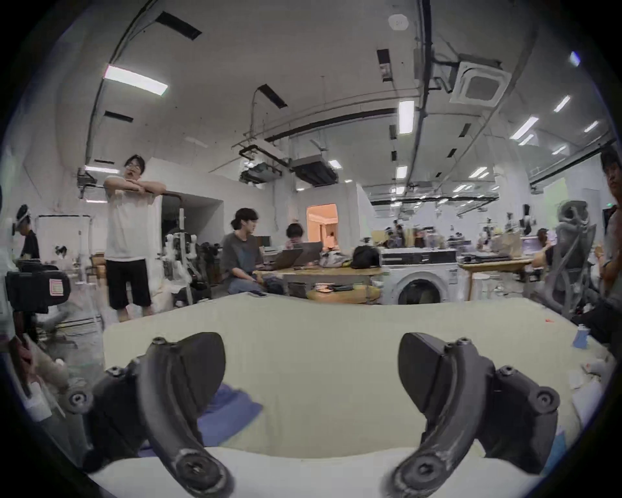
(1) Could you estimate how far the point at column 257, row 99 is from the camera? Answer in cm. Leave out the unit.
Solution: 410.4
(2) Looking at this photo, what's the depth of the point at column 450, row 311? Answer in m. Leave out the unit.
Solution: 0.717
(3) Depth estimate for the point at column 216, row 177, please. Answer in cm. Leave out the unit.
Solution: 458.7
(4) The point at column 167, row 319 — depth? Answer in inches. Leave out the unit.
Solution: 28.0
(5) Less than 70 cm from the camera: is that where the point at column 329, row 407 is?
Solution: Yes.
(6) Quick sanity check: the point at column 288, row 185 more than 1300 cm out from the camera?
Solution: No.
